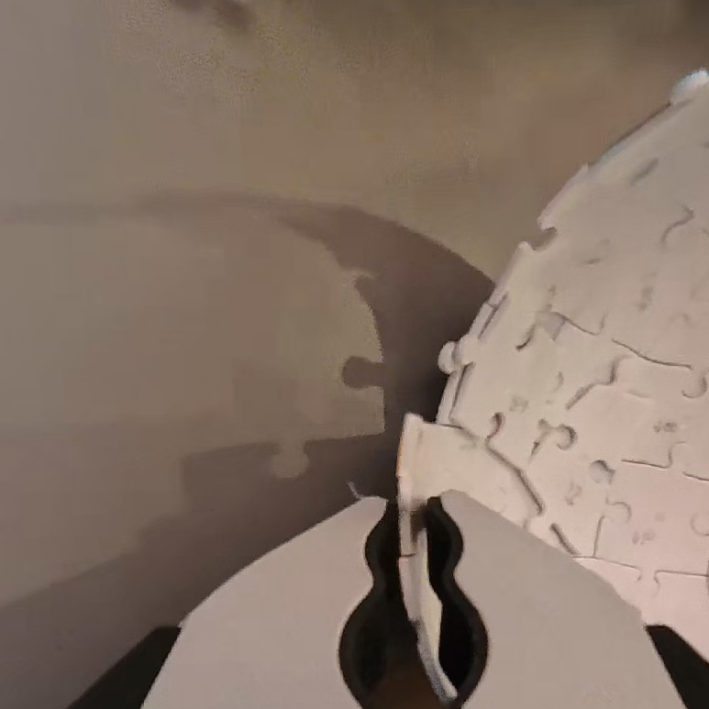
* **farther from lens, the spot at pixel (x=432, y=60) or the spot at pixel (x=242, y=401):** the spot at pixel (x=432, y=60)
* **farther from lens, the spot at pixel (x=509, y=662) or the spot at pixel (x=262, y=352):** the spot at pixel (x=262, y=352)
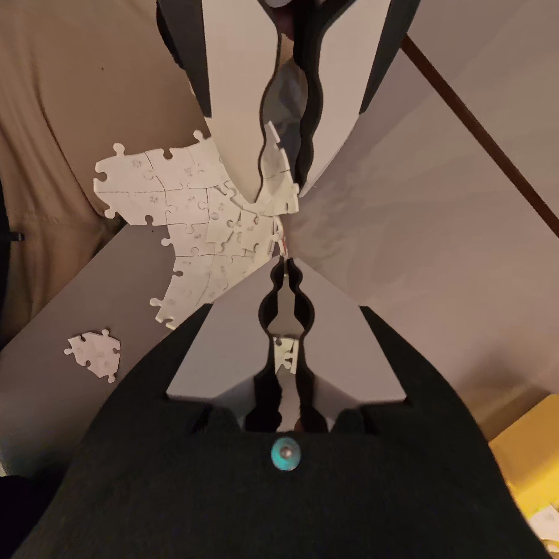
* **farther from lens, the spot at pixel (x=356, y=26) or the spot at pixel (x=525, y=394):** the spot at pixel (x=525, y=394)
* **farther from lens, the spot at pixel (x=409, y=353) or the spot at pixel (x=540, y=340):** the spot at pixel (x=540, y=340)
